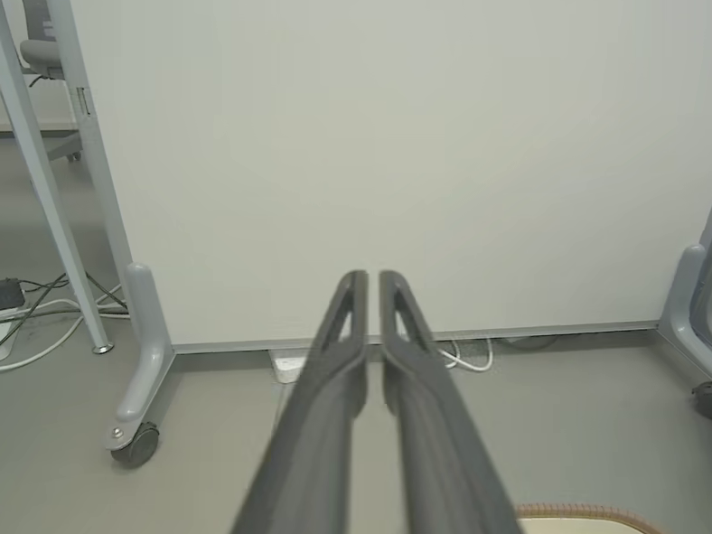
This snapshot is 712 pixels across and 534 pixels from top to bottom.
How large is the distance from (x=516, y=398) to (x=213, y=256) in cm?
56.9

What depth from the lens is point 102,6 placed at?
0.552m

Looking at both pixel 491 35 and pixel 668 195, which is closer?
pixel 491 35

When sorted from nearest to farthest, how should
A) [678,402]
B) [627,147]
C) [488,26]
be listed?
[488,26] < [627,147] < [678,402]

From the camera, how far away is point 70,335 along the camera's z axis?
3.198ft

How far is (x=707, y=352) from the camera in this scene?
0.731 m

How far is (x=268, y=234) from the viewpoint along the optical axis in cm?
70.7

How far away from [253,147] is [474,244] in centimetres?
38.0

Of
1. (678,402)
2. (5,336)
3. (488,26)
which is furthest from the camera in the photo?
(5,336)

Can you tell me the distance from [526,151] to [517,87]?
0.096 m

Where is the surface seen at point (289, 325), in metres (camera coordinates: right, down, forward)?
(-0.116, 0.103, 0.795)

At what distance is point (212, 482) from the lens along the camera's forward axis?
655 mm

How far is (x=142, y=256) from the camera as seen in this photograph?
724 mm

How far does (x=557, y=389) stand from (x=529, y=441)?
139mm

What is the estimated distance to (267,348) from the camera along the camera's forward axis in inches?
32.07

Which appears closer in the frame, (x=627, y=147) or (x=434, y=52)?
(x=434, y=52)

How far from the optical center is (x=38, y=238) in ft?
4.744

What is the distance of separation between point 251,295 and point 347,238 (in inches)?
7.64

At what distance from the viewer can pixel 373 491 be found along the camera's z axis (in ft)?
2.059

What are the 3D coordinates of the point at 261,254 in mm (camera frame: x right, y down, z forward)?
(-151, -22, 725)

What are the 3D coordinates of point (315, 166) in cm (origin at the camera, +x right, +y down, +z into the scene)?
(-5.8, -15.0, 65.5)

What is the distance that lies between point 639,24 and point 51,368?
1.162 meters

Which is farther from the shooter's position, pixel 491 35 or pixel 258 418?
pixel 258 418
